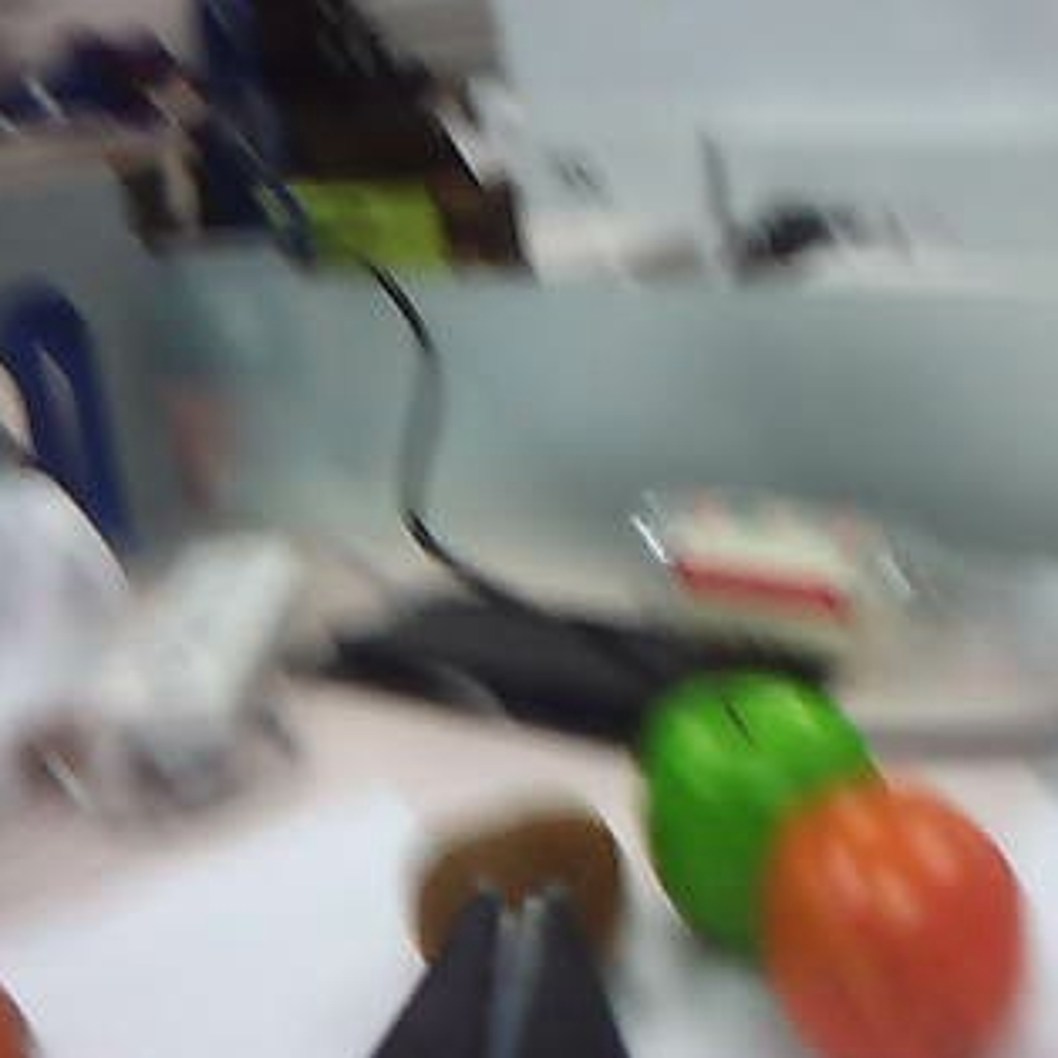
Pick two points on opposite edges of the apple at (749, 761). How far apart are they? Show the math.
True size ≈ 8.0 cm
Endpoints: (663, 891), (801, 683)
Size in pixels = √((801 - 663)² + (891 - 683)²) = 250 px
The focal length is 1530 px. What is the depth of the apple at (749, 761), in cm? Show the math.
Depth = focal length × true size / size in pixels = 1530 × 8.0 / 250 = 49.0 cm
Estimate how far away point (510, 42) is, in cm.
106.1
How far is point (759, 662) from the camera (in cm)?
68.9
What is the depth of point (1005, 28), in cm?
77.6
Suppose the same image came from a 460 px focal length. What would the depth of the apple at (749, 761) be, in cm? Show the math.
Depth = focal length × true size / size in pixels = 460 × 8.0 / 250 = 14.7 cm
